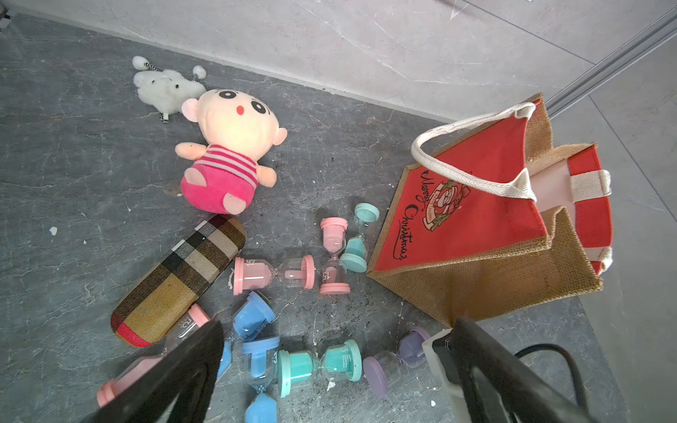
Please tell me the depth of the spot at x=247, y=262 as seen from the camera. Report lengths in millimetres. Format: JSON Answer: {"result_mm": 308}
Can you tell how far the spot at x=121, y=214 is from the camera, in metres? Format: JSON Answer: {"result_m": 0.311}
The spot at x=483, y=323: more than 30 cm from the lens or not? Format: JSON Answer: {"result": true}
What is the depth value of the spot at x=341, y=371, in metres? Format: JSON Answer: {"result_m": 0.308}
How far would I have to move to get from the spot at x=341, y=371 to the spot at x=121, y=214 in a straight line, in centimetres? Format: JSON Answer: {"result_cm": 34.7}
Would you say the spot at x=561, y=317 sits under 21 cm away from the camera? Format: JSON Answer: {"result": false}
